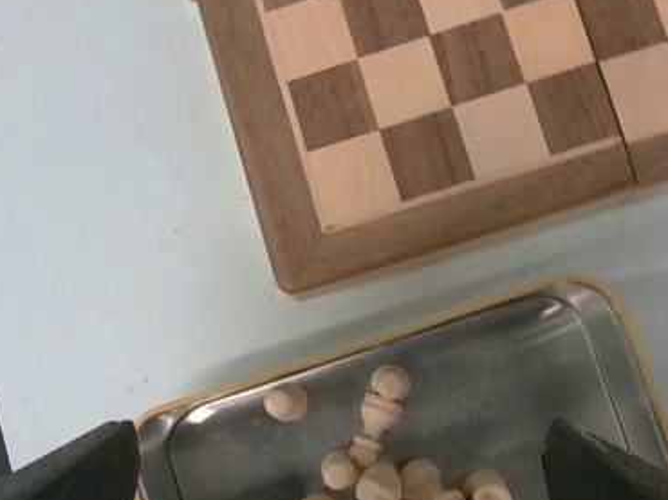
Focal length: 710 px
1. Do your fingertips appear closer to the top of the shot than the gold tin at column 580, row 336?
No.
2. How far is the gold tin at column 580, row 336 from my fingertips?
17.1 centimetres.
